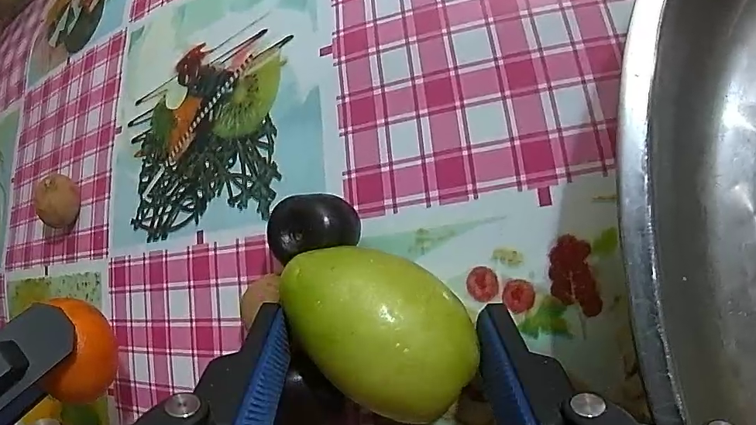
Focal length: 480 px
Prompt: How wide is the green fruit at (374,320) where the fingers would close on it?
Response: roughly 0.035 m

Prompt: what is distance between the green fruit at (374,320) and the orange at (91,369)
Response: roughly 0.094 m

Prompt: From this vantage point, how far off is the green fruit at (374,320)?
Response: roughly 0.101 m

